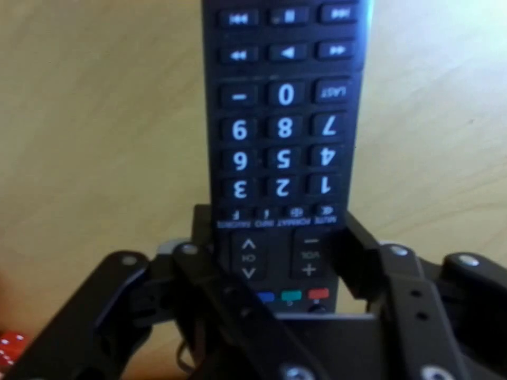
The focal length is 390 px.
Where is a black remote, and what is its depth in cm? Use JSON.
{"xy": [284, 45], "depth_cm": 11.9}
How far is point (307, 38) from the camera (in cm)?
11.8
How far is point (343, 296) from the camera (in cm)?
25.4
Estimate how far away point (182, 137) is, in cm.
22.0
